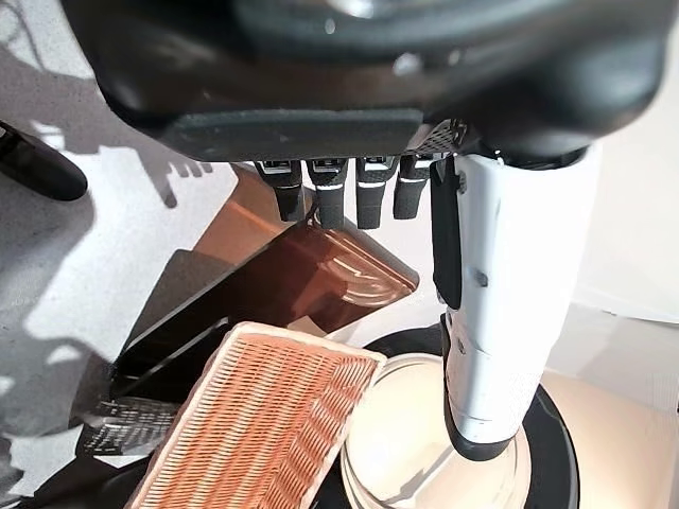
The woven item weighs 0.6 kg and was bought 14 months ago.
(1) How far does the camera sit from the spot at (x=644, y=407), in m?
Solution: about 0.955 metres
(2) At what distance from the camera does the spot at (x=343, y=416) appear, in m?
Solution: about 0.502 metres
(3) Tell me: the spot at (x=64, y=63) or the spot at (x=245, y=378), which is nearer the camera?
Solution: the spot at (x=245, y=378)
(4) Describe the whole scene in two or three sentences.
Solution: A black and white robotic hand reaches down from the top of the view over a brightly lit, pale surface. Below it are a woven orange-pink container, a shiny brown box-like object and a round cream-colored item on something black. Strong light casts dark shadows across the left side.
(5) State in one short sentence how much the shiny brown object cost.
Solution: I can't tell its price from the photo.
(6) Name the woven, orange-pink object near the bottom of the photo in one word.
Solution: Basket
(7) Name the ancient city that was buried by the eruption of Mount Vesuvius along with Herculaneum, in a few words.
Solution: Pompeii, in Roman Italy
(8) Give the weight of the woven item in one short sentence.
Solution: The woven item weighs 0.6 kg.
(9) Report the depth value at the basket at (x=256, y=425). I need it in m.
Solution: about 0.461 metres
